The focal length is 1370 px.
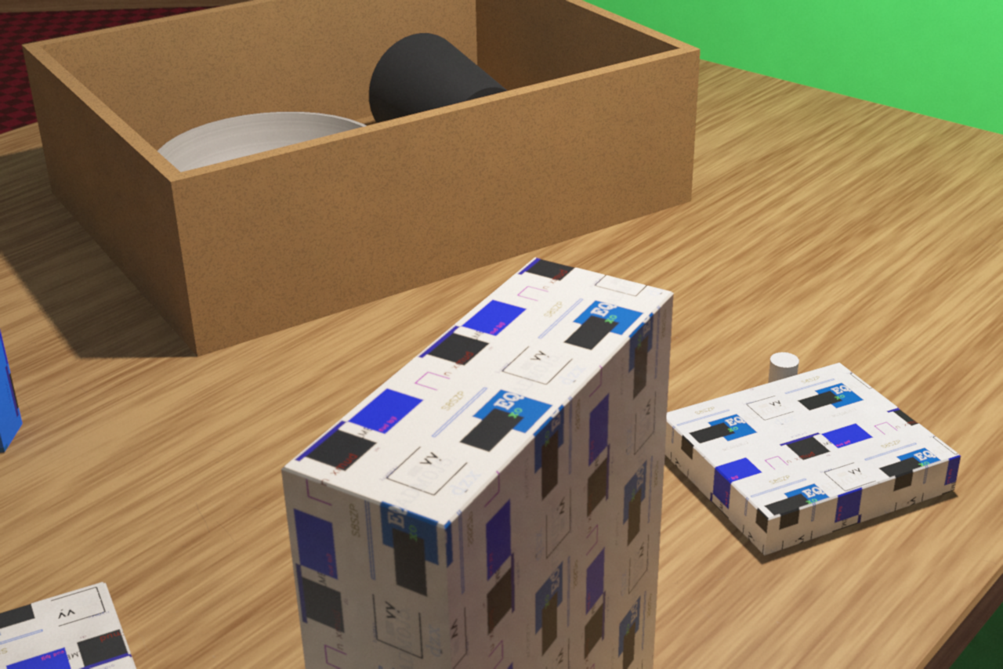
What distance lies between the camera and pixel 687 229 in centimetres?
100.0

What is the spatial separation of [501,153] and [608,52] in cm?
18.7

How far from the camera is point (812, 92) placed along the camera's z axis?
123.6 cm

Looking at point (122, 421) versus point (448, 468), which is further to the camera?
point (122, 421)

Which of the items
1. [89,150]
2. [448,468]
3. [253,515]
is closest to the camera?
[448,468]

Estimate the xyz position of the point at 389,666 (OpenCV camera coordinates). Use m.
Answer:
(-0.036, 0.107, 0.441)

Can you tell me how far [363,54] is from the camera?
3.823ft

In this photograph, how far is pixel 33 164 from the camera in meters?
1.123

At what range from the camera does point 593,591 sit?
0.520m

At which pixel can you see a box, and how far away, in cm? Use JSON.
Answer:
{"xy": [807, 457], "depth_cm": 71.6}

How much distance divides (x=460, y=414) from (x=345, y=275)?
461mm

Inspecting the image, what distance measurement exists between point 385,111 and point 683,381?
0.395m

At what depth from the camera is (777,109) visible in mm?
1202

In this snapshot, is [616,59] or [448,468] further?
[616,59]

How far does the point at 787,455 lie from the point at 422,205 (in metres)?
0.313

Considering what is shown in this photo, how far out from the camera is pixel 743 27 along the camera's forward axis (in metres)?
1.270

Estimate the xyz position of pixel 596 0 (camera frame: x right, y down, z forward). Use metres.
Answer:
(0.096, -0.336, 1.372)

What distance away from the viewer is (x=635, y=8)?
52.91 inches
